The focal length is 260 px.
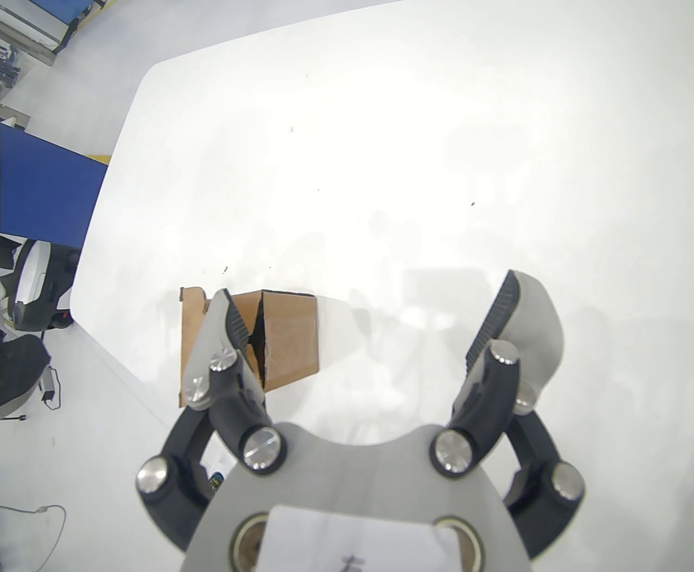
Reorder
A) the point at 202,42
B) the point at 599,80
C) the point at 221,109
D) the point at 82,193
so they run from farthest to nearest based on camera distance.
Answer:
the point at 202,42, the point at 82,193, the point at 221,109, the point at 599,80

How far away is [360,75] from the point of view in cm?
31.3

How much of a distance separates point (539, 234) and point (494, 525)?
8.88 inches

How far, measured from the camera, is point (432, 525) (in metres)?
0.047

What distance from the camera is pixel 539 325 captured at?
0.247 ft

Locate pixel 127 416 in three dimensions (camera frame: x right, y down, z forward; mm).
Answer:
(-1354, 838, 1421)

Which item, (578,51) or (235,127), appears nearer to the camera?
(578,51)

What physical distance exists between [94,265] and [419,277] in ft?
2.186

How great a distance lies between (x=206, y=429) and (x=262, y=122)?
16.13 inches

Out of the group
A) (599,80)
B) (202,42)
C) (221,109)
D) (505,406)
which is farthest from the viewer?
(202,42)

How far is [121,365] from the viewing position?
1.520 meters

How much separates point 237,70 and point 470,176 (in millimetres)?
435

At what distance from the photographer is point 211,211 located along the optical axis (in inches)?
15.05

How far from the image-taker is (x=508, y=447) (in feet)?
0.649

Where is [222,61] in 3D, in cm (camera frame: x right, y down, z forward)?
(-24.0, -38.7, 44.1)

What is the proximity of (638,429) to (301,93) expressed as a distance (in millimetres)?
487

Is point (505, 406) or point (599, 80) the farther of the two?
point (599, 80)

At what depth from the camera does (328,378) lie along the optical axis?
26.8 cm

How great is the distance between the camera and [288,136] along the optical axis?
344mm

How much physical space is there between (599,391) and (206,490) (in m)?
0.250

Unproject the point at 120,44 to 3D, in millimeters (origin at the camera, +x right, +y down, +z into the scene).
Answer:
(-2725, -2663, 2611)

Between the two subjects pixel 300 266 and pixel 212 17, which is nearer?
pixel 300 266

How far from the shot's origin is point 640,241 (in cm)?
18.6
